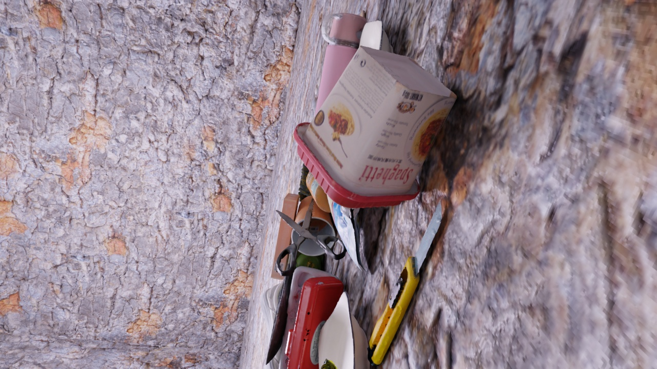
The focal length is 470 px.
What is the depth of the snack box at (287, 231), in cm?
92.1
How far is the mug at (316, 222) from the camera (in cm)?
88.5
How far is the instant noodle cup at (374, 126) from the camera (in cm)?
45.3
